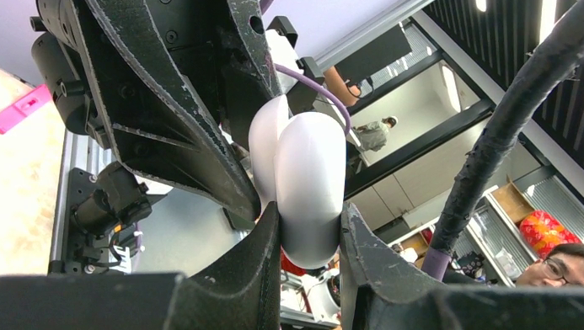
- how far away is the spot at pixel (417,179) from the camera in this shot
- Approximately 13.5 feet.
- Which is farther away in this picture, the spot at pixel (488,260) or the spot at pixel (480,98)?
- The spot at pixel (480,98).
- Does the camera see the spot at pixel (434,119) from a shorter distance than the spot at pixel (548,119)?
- No.
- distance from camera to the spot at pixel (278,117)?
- Approximately 0.5 feet.
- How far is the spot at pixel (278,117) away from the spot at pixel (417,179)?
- Approximately 13.9 feet.
